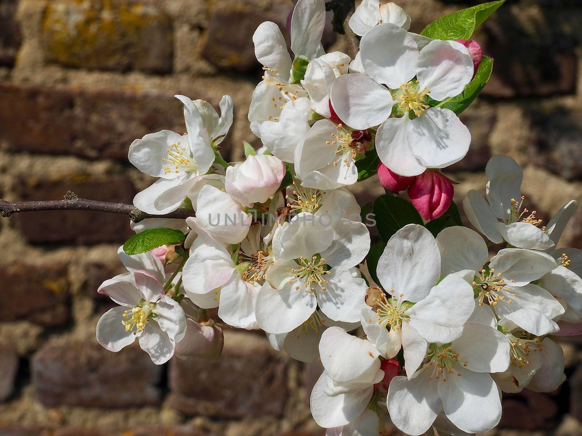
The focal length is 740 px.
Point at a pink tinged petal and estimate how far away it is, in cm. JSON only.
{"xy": [410, 263], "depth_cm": 21.1}
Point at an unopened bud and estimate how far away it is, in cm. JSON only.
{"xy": [431, 194], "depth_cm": 21.6}
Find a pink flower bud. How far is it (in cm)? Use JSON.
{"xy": [200, 340], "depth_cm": 23.6}
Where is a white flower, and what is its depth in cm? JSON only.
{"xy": [407, 99], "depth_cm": 22.0}
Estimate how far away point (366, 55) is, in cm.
21.4
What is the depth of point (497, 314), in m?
0.220
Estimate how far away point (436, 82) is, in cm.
21.5
